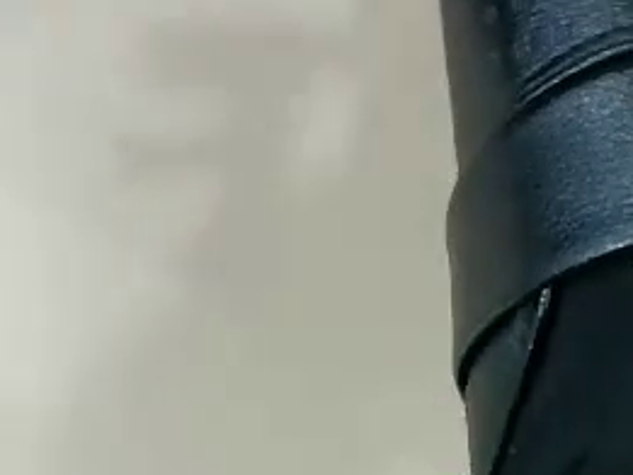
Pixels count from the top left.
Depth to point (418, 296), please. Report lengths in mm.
Approx. 304 mm.
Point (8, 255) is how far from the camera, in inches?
Approx. 12.1 in.
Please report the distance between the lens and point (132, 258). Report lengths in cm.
Approx. 30.6 cm.
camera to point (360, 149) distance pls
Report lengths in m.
Approx. 0.295 m.
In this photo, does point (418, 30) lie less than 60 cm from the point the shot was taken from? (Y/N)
Y.
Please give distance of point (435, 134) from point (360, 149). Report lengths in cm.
Approx. 2.6 cm.
